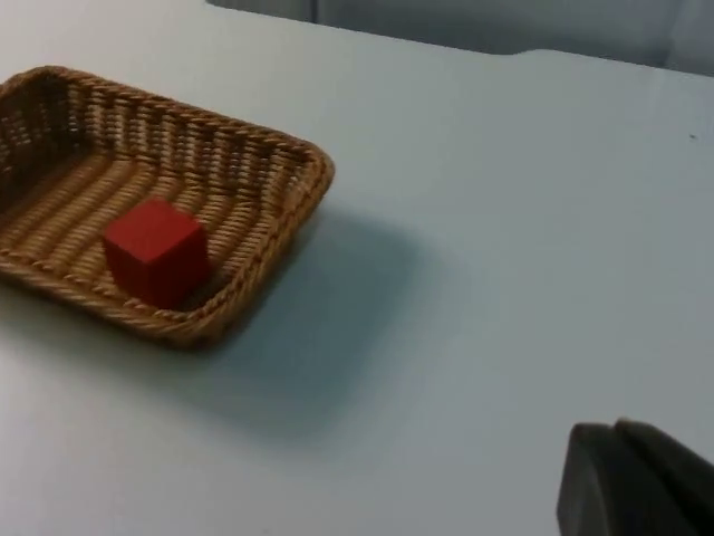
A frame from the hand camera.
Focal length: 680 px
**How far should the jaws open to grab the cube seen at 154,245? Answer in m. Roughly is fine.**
Approx. 0.07 metres.

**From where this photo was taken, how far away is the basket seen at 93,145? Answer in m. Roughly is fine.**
Approx. 0.60 metres.

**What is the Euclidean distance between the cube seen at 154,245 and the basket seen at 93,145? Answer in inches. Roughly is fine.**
Approx. 8 inches.

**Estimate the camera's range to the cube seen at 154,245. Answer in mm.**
Approx. 450 millimetres.

